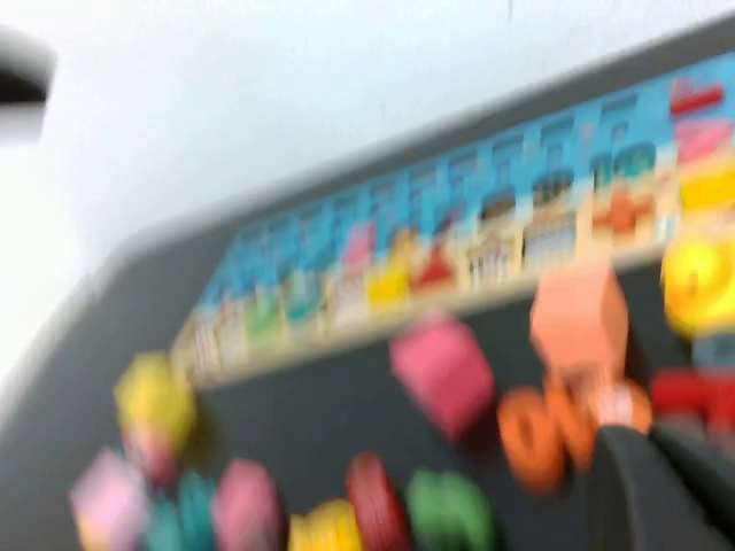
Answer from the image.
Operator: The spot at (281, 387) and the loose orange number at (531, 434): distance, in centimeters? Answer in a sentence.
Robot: A straight line from the spot at (281, 387) to the loose orange number at (531, 434) would be 16.8 centimetres long.
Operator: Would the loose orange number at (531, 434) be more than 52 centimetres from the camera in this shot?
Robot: Nope.
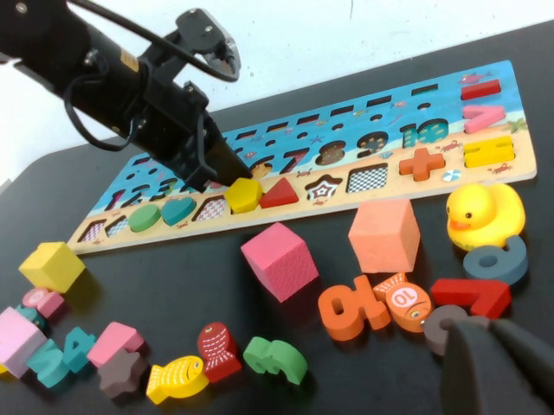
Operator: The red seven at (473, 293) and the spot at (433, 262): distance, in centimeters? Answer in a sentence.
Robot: A straight line from the red seven at (473, 293) to the spot at (433, 262) would be 4.3 centimetres long.
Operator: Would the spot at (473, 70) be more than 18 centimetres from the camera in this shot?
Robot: Yep.
